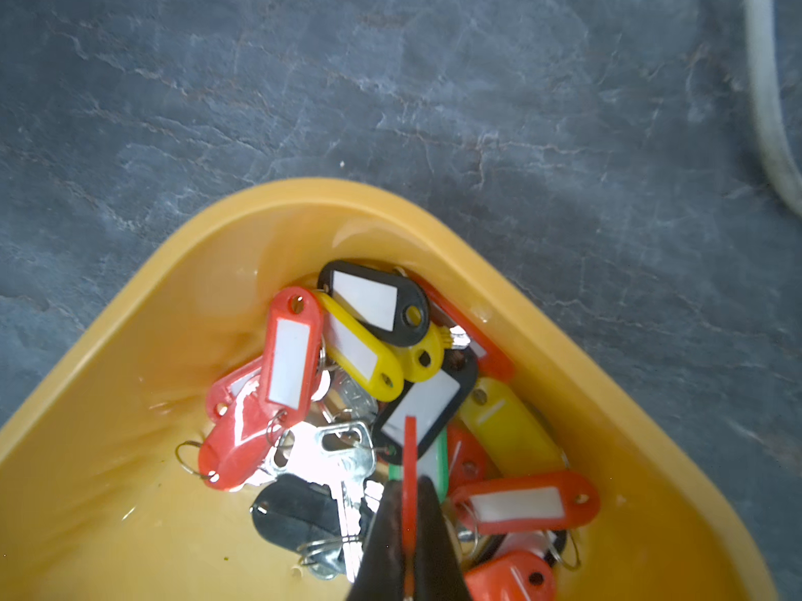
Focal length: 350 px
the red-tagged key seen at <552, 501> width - 1.8 centimeters
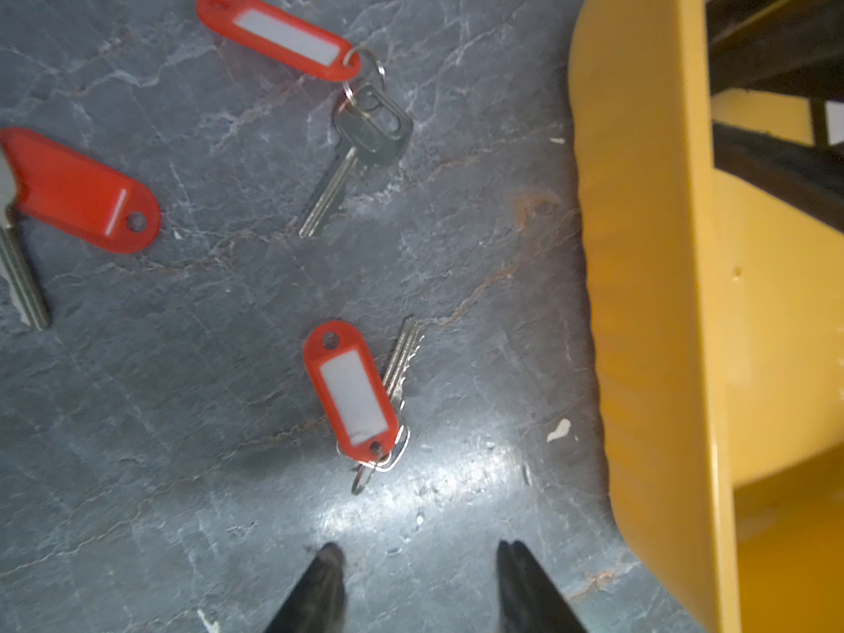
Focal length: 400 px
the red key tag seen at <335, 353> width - 2.1 centimeters
